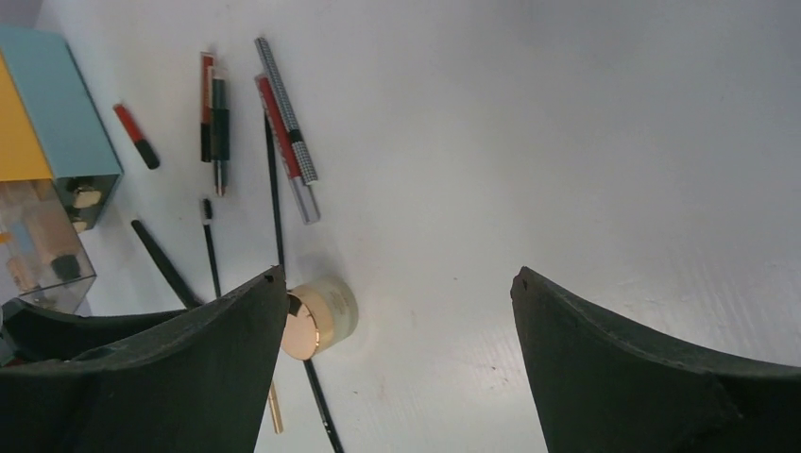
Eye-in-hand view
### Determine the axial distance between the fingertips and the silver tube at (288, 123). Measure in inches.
7.6 inches

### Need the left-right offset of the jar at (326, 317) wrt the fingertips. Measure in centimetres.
Left: 5.7 centimetres

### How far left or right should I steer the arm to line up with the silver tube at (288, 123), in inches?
Left: 3.6 inches

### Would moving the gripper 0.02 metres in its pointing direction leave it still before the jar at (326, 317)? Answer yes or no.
Yes

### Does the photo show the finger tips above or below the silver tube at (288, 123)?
Below

